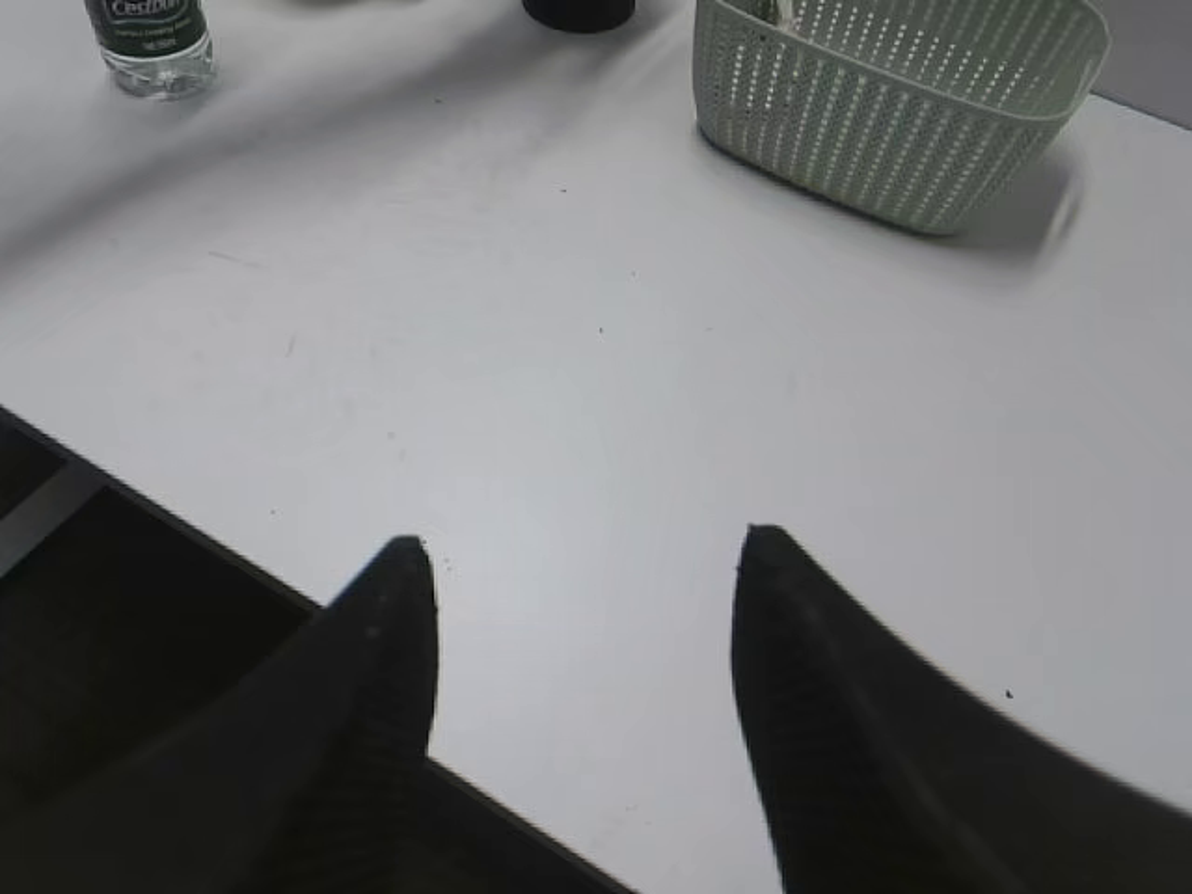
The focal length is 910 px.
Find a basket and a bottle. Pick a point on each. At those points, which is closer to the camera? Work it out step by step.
Basket: pixel (900, 110), depth: about 44.5 cm
Bottle: pixel (155, 41), depth: about 50.0 cm
Comparison: 44.5 < 50.0
Closer: basket
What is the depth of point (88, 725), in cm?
97.4
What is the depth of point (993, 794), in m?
0.066
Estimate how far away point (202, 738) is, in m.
0.073
